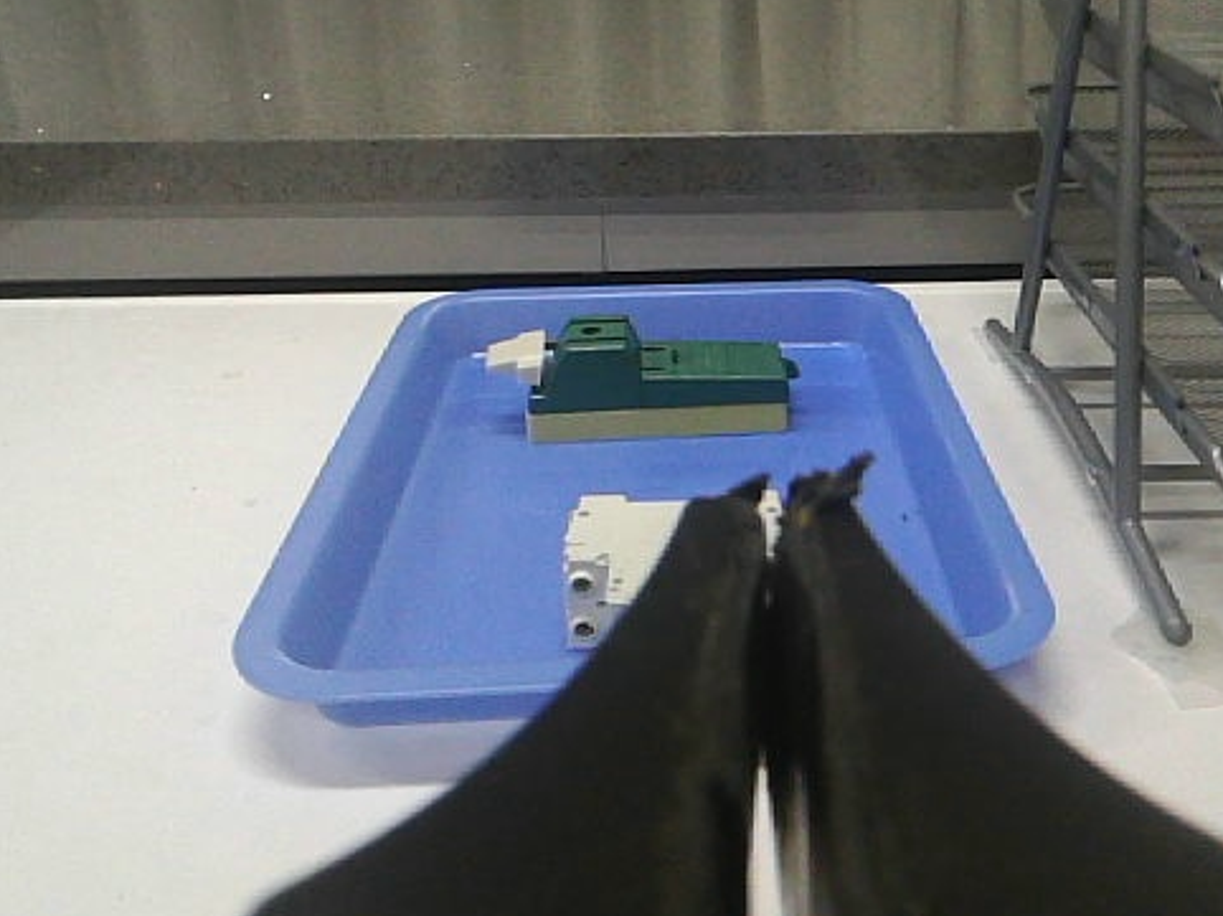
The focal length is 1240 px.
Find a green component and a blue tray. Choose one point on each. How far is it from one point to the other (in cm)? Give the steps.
Green component: at (600, 369), depth ≈ 55.9 cm
Blue tray: at (409, 605), depth ≈ 45.5 cm
Difference in the image plane ≈ 9.7 cm
Depth difference = 55.9 - 45.5 = 10.4 cm
Straight-line distance = √(difference in the image plane² + depth difference²) = √(9.7² + 10.4²) = 14.2 cm
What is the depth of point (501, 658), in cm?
42.8
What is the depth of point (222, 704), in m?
0.411
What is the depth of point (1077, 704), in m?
0.410
